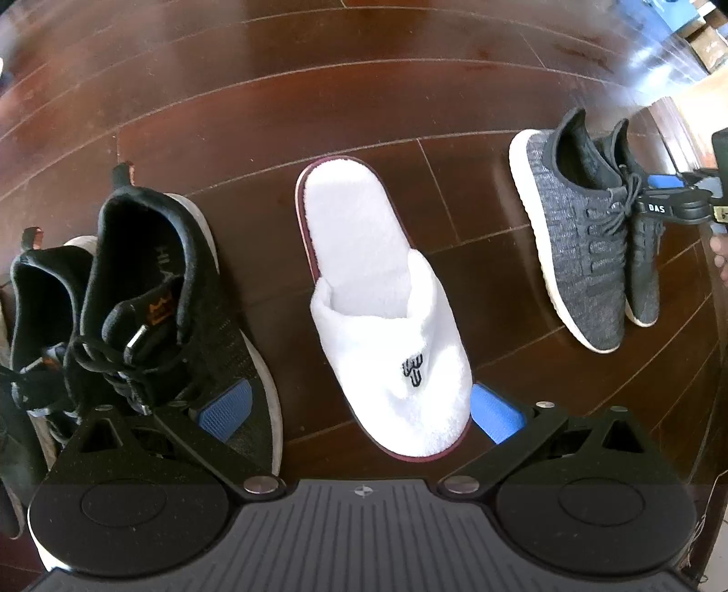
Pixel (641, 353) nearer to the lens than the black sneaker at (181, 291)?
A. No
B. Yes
A. No
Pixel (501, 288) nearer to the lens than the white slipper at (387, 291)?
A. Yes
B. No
B. No
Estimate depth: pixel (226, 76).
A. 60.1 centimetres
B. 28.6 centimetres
B. 28.6 centimetres
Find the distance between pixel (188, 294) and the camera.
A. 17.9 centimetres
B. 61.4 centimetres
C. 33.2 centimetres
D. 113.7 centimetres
A. 17.9 centimetres
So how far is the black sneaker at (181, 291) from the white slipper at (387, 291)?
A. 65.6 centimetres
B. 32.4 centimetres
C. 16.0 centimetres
C. 16.0 centimetres
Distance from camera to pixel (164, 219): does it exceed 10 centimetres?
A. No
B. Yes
B. Yes
